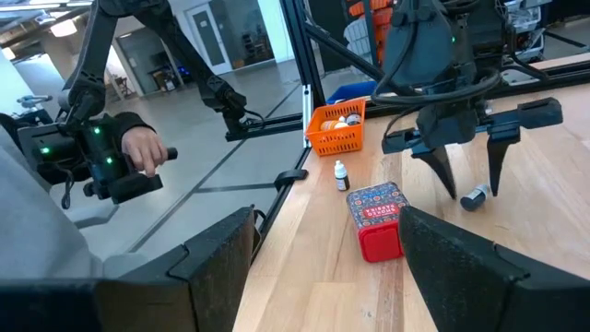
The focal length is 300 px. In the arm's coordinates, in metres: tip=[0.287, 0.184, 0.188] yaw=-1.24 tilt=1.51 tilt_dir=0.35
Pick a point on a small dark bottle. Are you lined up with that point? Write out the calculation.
Small dark bottle: at (343, 183)
Going straight down, the gripper lands: below the image
Error right in the image: about 0.013 m
Error up in the image: about 0.321 m
Image right, in the arm's axes = (cos(yaw), sin(yaw)) = (cos(-1.24), sin(-1.24)) = (0.325, -0.946)
Image up, in the arm's axes = (-sin(yaw), cos(yaw)) = (0.946, 0.325)
Move = error right * image right + error up * image up = 0.013 * (0.325, -0.946) + 0.321 * (0.946, 0.325) = (0.308, 0.092) m
Goal = tip + move = (0.287, 0.184) + (0.308, 0.092) = (0.595, 0.276) m
Distance to move = sqrt(0.308^2 + 0.092^2) = 0.321 m
Lined up (within 0.02 m)? 0.321 >= 0.02, so no
